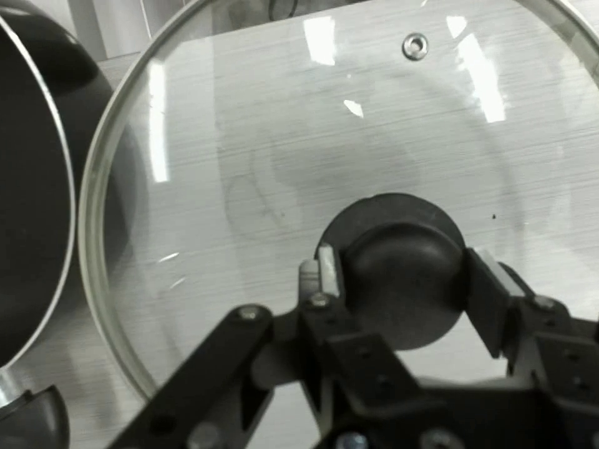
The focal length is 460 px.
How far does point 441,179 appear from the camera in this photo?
318 mm

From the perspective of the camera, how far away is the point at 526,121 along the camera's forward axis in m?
0.305

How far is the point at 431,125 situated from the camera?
1.021 feet

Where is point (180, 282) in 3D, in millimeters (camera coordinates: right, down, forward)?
(-91, 44, 352)

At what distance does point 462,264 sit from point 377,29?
0.667ft

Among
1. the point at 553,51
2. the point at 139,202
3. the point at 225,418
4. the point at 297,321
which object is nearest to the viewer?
the point at 225,418

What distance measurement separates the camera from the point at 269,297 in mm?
348

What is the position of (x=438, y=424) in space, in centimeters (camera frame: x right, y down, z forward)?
(2.3, 3.3, 7.5)

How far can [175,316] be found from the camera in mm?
357

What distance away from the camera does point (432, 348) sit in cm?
33.9

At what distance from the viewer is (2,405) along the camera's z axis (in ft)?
1.037

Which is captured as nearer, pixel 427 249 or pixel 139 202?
pixel 427 249

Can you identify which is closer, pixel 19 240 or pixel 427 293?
pixel 427 293

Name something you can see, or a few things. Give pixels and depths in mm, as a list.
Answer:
- black knob [405, 293]: 154 mm

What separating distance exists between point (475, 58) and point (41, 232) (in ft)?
1.103

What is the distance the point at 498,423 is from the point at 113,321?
0.608ft

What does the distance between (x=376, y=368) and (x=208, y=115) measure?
0.267 metres

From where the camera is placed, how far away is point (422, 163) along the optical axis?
1.041ft
